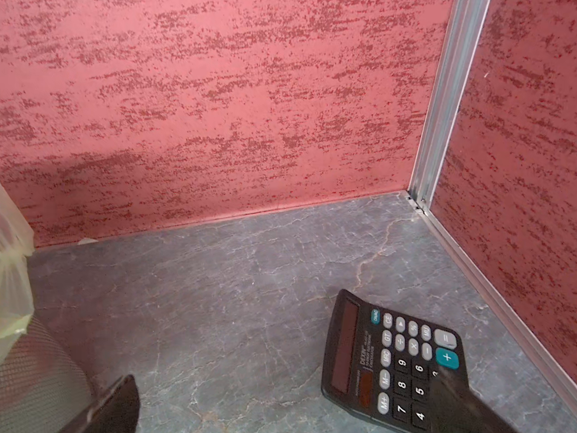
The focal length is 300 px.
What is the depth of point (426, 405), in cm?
28.5
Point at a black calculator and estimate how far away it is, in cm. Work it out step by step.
Pixel: (386, 349)
Endpoints: (372, 422), (411, 316)
Apparent size = √((411 − 372)² + (422 − 316)²) = 113 px
Physical size ≈ 12.1 cm
Distance = focal length × physical size / apparent size = 300 × 12.1 / 113 = 32.1 cm
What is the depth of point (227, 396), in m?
0.320
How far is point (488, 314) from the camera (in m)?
0.367
